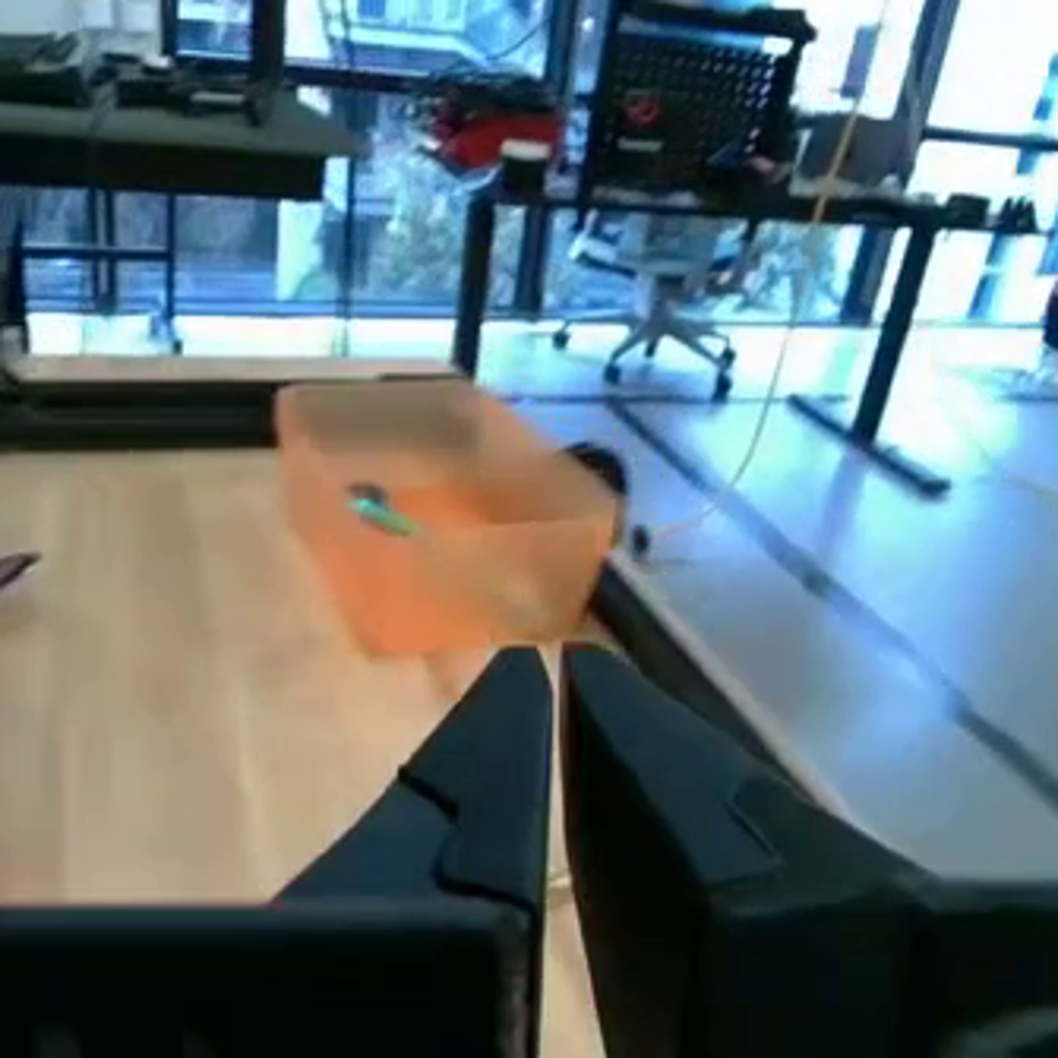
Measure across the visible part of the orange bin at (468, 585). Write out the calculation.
Actual size ≈ 16.7 cm
Edge pixels: (293, 522), (615, 507)
Size in pixels = √((615 − 293)² + (522 − 507)²) = 322 px
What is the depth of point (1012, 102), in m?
4.093
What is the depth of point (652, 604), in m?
0.497
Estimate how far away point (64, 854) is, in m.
0.343
